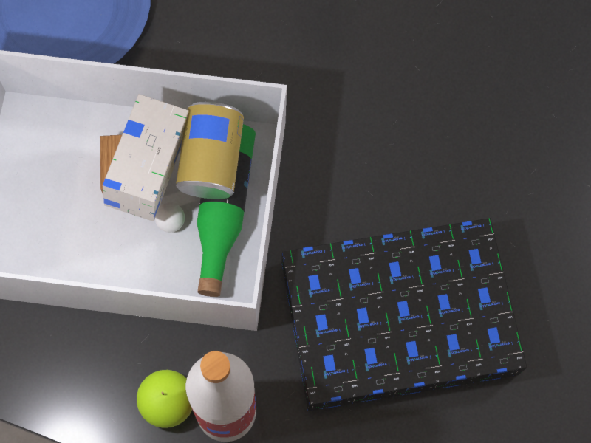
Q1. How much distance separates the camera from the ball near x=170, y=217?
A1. Approximately 142 centimeters

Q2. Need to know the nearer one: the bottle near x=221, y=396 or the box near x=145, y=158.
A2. The bottle

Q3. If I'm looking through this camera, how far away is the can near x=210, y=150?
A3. Approximately 135 centimeters

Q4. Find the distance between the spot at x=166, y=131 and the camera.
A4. Approximately 136 centimeters

